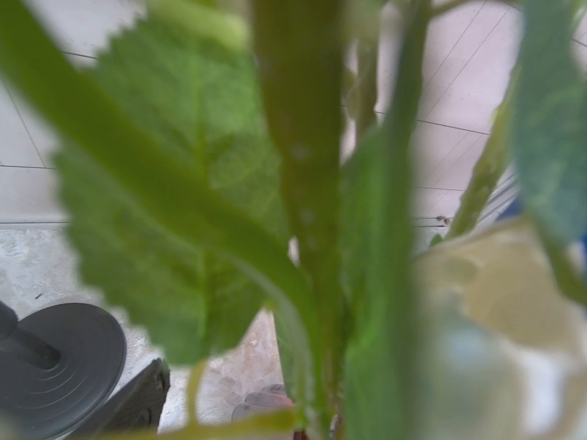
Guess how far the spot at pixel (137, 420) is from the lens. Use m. I'd estimate 0.069 m.
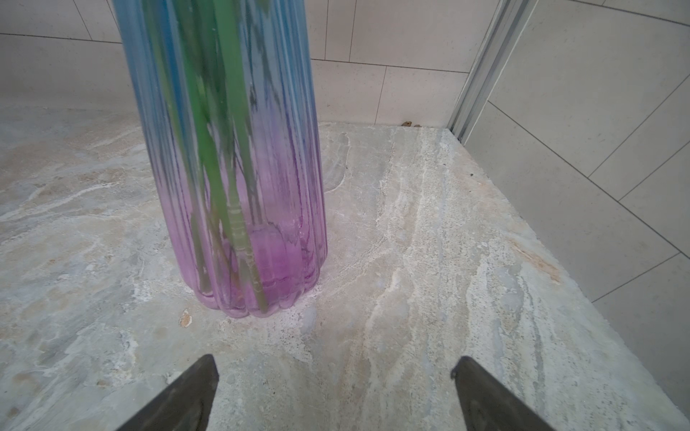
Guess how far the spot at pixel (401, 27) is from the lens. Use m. I'd estimate 0.358 m.
